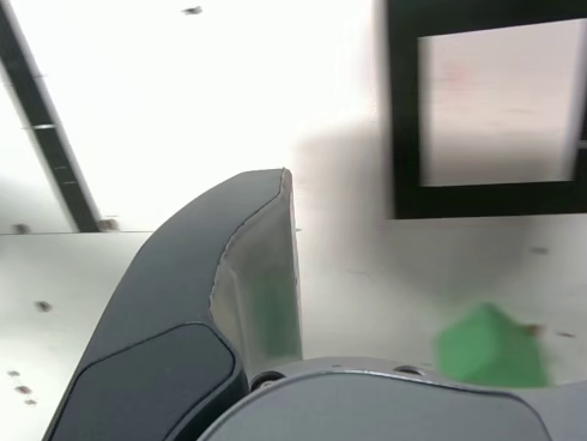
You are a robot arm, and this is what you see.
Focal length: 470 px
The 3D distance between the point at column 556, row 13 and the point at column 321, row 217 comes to 5.3 inches.
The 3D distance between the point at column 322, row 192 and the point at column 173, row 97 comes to 3.4 inches.
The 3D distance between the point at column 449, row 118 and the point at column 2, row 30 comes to 8.5 inches.
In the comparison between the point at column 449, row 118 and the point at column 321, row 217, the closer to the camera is the point at column 449, row 118.
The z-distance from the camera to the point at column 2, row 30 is 8.8 inches.
